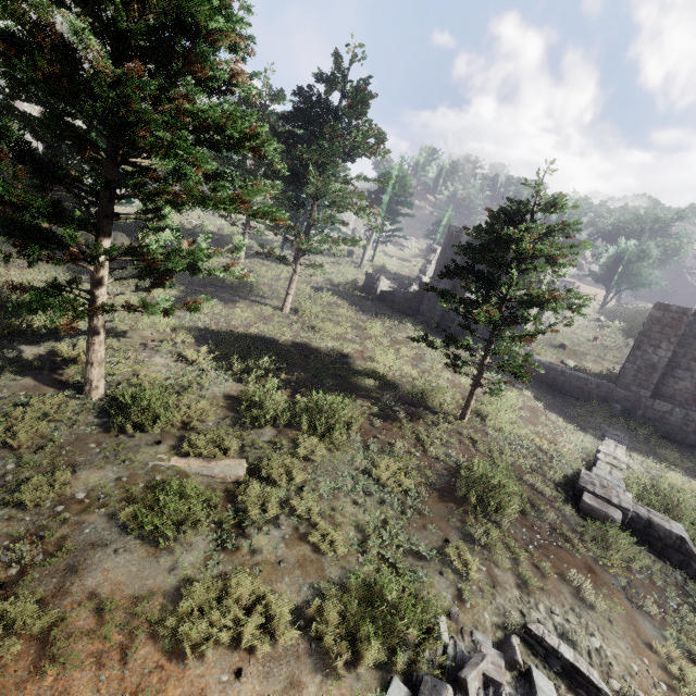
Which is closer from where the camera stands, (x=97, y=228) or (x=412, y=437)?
(x=97, y=228)

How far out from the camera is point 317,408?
31.4ft

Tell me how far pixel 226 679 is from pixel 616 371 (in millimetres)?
27023

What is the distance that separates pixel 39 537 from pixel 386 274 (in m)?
30.5

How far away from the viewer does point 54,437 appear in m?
6.83

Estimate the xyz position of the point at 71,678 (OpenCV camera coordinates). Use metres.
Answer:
(-3.00, 3.58, 3.77)

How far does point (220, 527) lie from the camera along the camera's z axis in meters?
6.10

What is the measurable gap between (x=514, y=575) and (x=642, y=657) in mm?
2184

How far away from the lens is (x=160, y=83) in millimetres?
6367

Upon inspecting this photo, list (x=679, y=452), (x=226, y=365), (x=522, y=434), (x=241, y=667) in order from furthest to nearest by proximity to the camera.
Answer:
(x=679, y=452)
(x=522, y=434)
(x=226, y=365)
(x=241, y=667)

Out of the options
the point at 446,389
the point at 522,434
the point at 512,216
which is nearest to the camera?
the point at 512,216

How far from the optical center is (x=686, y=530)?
9.81 meters

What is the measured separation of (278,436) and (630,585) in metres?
8.35

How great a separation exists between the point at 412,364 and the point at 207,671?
12.4 meters

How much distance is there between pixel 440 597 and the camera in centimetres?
618

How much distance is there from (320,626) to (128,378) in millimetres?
7635

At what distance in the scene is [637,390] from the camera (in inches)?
653

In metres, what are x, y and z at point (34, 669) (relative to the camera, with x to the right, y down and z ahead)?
(-3.40, 3.48, 3.77)

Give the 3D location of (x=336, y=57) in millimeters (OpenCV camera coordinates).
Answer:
(-479, -12199, 14594)

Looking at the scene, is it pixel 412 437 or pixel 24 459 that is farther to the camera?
pixel 412 437

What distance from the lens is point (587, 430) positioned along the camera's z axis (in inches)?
593

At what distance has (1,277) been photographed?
14.0 m

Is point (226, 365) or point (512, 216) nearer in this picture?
point (512, 216)
